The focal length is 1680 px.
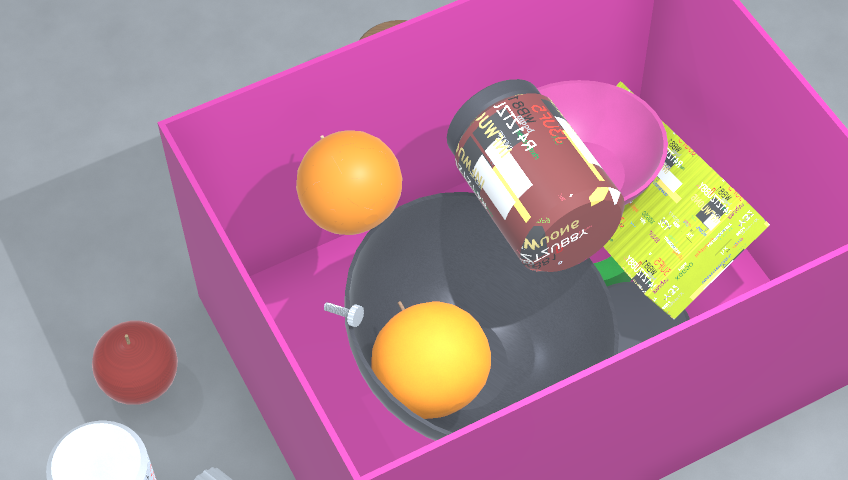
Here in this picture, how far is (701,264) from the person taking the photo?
3.802 ft

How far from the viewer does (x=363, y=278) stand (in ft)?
3.838

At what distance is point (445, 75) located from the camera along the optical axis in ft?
4.034

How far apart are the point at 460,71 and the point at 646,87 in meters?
0.202

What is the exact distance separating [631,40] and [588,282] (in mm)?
226

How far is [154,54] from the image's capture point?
143.8cm

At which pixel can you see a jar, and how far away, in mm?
(534,176), 1091 mm

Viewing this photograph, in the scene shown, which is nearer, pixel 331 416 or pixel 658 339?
pixel 658 339

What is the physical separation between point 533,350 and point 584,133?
169 mm

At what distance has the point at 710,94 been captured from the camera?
1.263m

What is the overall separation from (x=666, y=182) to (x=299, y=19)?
16.13 inches

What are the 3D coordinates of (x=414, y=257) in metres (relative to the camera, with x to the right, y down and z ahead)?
(-0.007, 0.013, 1.207)

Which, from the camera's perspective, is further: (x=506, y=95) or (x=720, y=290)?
(x=720, y=290)

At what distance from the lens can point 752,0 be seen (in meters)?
1.462

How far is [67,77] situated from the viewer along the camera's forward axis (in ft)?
4.676

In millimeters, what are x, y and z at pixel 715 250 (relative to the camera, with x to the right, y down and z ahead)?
(201, 7, 1157)

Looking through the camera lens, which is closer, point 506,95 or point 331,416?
point 506,95

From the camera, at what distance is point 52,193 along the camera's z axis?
4.457ft
